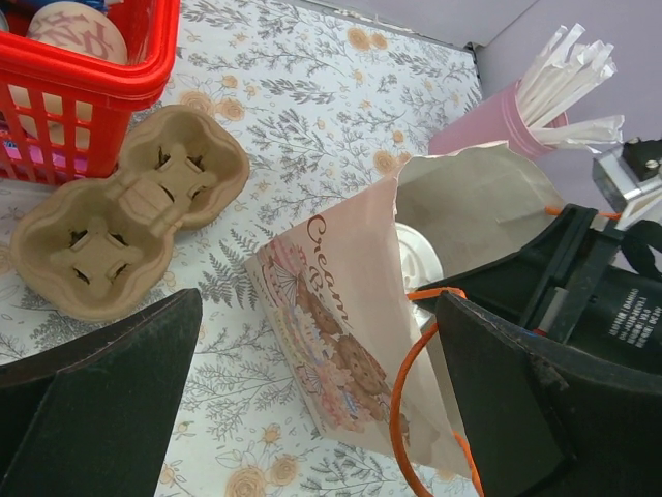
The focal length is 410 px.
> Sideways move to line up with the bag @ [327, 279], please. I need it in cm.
0.4 to the right
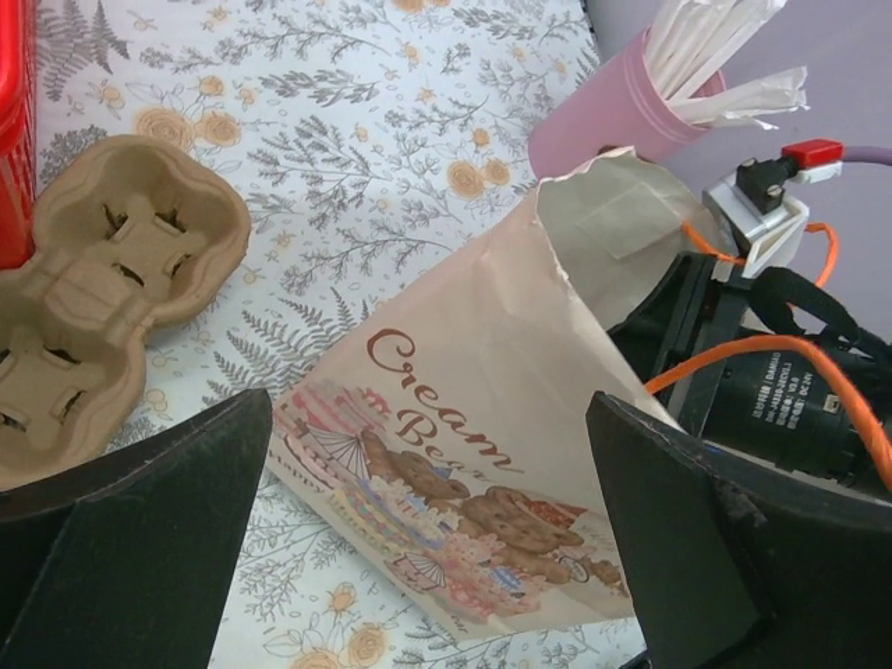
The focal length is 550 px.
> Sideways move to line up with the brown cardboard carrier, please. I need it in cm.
19.5 to the left
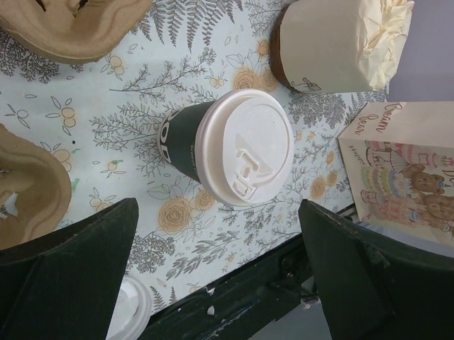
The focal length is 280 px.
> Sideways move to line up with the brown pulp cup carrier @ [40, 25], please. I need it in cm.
10.4 to the left
